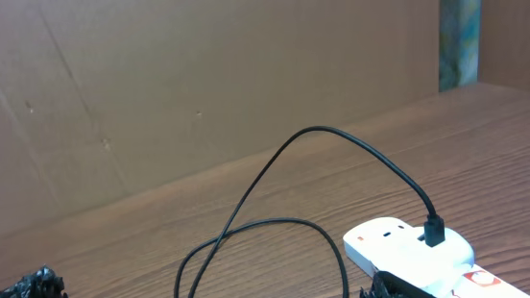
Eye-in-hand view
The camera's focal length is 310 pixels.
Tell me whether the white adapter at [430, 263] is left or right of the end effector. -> Right, judging by the image.
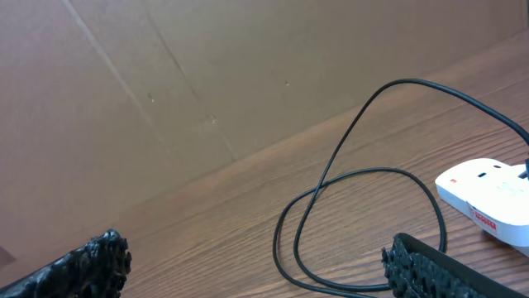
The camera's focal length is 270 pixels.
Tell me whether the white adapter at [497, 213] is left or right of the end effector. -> Right, judging by the image.
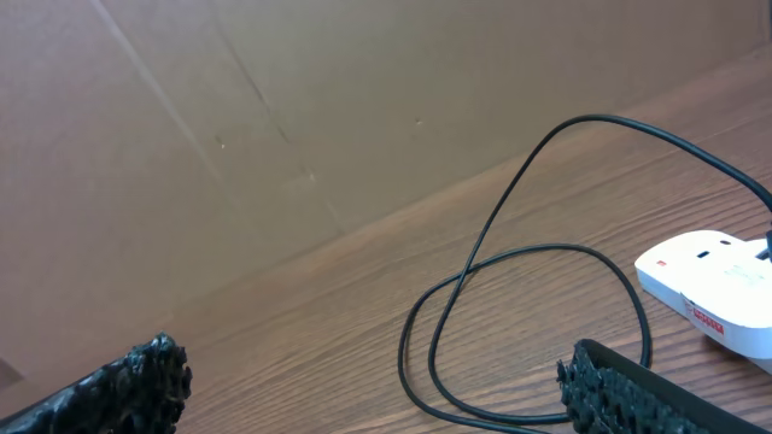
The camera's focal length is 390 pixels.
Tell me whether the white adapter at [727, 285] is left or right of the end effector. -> Right, judging by the image.
